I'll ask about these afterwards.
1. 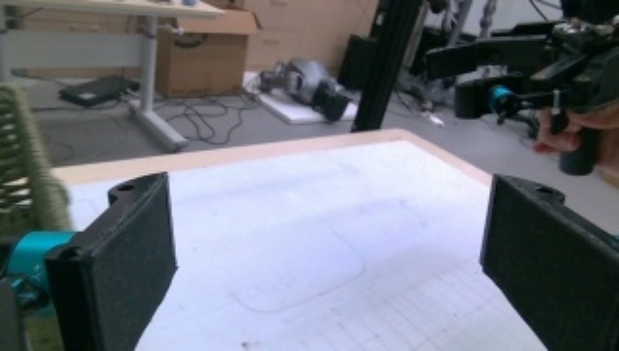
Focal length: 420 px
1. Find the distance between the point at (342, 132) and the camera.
256 centimetres
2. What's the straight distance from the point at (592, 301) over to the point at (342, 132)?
251 centimetres
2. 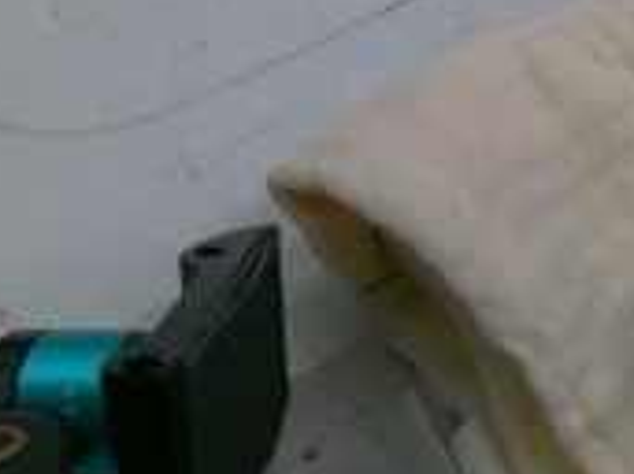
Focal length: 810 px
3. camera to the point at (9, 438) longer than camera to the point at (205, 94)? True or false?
False
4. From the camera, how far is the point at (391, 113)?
9 centimetres
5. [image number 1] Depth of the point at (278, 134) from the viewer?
236 centimetres
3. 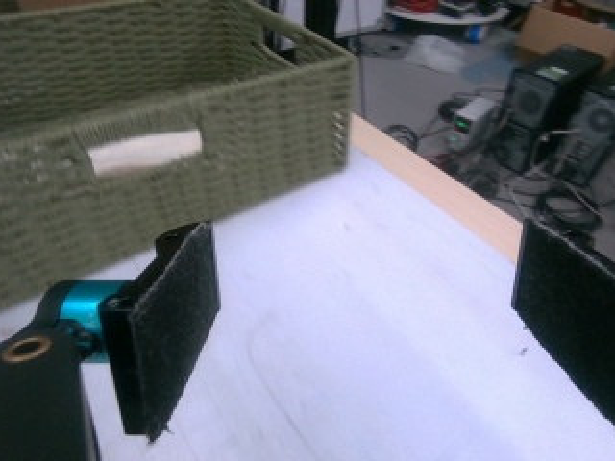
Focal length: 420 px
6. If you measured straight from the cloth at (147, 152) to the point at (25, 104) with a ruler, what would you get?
26 centimetres
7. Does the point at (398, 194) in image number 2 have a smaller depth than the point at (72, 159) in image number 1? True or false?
True
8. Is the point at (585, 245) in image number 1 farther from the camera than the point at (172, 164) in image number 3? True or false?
False
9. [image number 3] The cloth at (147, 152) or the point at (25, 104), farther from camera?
The point at (25, 104)
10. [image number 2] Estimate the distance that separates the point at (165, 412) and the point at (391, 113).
5 centimetres
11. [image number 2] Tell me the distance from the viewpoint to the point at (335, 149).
9 centimetres
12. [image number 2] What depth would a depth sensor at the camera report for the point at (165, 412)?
6 centimetres
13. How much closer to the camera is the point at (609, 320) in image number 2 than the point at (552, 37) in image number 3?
206 centimetres
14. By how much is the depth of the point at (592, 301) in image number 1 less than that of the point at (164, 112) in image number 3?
23 centimetres
